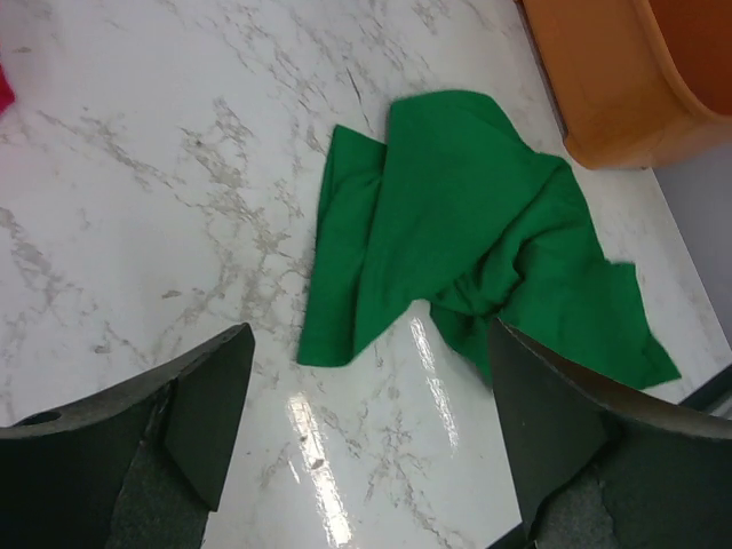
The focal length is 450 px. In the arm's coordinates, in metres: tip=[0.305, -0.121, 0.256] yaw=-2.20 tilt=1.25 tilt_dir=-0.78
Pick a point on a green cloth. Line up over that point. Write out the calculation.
Green cloth: at (469, 222)
Where the gripper would land: (242, 392)
Gap right in the picture ≈ 0.222 m
Gap up in the picture ≈ 0.185 m
Picture right, in the arm's axes = (cos(yaw), sin(yaw)) = (cos(-2.20), sin(-2.20)) = (-0.589, -0.808)
Picture up, in the arm's axes = (-sin(yaw), cos(yaw)) = (0.808, -0.589)
Move = gap right × picture right + gap up × picture up = 0.222 × (-0.589, -0.808) + 0.185 × (0.808, -0.589) = (0.019, -0.288) m
Goal = tip + move = (0.305, -0.121) + (0.019, -0.288) = (0.324, -0.409) m
Distance to move = √(0.019² + (-0.288)²) = 0.289 m
Lined up to begin with (within 0.02 m)? 0.289 ≥ 0.02, so no
